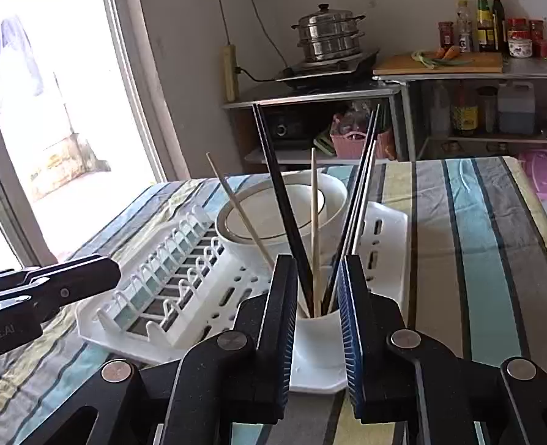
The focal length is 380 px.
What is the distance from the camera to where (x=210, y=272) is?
41.4 cm

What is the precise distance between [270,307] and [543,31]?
1.488m

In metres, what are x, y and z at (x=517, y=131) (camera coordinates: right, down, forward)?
(0.884, -0.311, 1.133)

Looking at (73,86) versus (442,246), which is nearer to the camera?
(442,246)

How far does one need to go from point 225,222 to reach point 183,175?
987mm

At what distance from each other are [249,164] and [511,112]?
1.046 metres

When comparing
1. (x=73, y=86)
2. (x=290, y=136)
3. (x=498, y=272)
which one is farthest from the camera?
(x=73, y=86)

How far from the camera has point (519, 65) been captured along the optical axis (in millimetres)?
902

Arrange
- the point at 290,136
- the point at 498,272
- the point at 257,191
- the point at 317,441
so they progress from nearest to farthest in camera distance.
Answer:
the point at 317,441 < the point at 498,272 < the point at 257,191 < the point at 290,136

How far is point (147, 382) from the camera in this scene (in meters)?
0.076

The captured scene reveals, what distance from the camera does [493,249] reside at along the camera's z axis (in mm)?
344

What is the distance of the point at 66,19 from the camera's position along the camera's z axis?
2189 millimetres

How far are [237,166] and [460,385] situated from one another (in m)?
1.471

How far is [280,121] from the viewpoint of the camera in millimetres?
1439

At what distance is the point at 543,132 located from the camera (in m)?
1.084

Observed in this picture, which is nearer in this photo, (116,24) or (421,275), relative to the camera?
(421,275)

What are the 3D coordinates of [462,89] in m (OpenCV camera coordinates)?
(0.684, -0.474, 1.183)

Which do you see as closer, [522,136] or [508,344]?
[508,344]

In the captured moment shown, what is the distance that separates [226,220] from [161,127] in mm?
972

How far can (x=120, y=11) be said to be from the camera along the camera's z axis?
3.384ft

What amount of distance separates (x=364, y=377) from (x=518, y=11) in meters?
1.513

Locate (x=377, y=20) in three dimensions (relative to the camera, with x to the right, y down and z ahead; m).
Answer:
(0.397, -0.785, 1.281)

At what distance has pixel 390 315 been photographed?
0.300 feet
